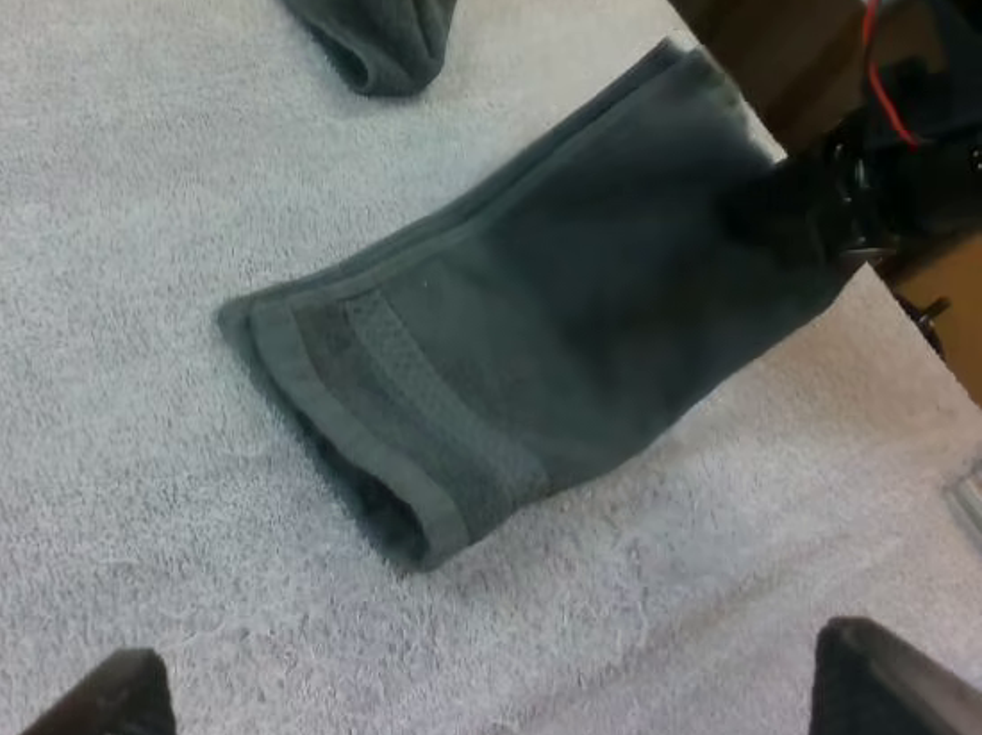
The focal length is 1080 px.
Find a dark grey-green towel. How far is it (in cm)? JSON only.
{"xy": [495, 355], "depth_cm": 44.0}
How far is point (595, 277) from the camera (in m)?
0.45
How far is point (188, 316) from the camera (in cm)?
39.1
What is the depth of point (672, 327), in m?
0.45
